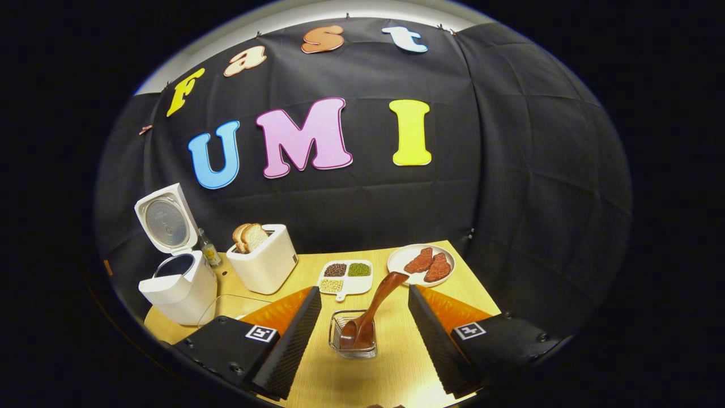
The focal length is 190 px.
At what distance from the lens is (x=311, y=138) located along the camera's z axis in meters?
0.62

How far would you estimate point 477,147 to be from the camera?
27.36 inches

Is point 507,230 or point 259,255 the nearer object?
point 259,255

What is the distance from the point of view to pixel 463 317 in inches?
3.02

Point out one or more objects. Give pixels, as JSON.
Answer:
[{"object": "chopstick holder", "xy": [366, 353]}]

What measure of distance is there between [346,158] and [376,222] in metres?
0.32

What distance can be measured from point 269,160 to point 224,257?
21.71 inches

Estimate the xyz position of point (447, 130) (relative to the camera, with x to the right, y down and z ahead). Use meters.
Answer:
(0.356, -0.372, 0.658)

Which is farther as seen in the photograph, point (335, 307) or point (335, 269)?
point (335, 269)

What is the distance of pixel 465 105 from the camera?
0.62 meters

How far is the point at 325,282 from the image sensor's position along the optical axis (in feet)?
1.58

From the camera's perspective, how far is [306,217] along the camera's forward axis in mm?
716

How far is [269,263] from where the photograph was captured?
1.469 feet

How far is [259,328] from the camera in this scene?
0.06 metres

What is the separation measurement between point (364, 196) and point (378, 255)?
259 millimetres

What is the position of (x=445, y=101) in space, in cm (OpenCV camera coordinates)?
(35.8, -52.5, 61.4)

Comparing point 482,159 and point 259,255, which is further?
point 482,159

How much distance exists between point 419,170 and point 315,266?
57.2 centimetres
